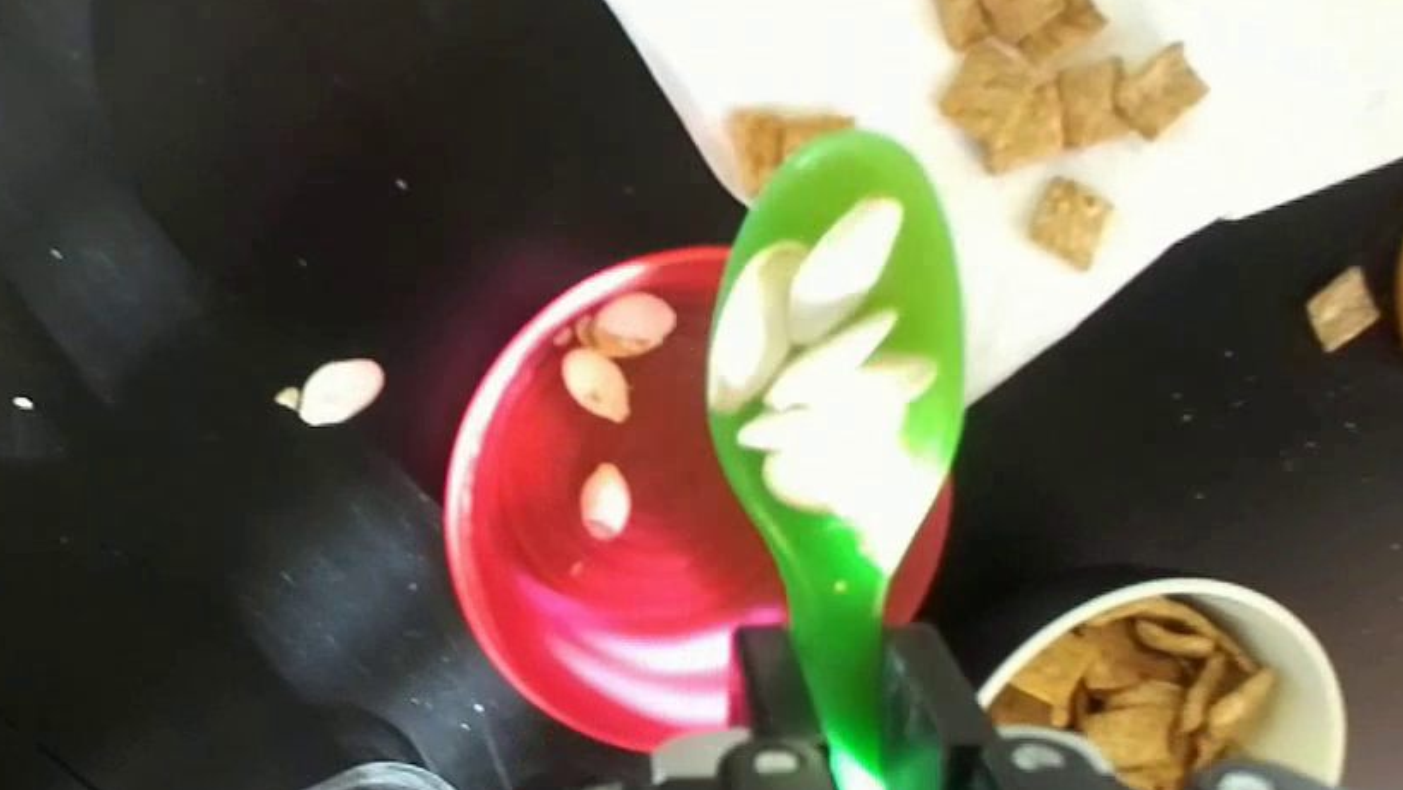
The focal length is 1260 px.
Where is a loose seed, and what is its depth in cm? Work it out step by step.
Position in the image: (343, 389)
Endpoints: (298, 398), (383, 386)
Span in pixels = sqrt((383 - 298)**2 + (398 - 386)**2) = 86 px
Physical span ~ 2.1 cm
Depth = focal length * physical span / span in pixels = 1260 * 2.1 / 86 = 30.8 cm
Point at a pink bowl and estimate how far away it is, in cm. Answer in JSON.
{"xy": [531, 578], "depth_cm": 32.5}
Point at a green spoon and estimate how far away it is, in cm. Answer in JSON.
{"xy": [836, 595], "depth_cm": 15.8}
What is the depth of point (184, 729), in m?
0.326
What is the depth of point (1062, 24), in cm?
31.2
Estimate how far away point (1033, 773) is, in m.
0.125
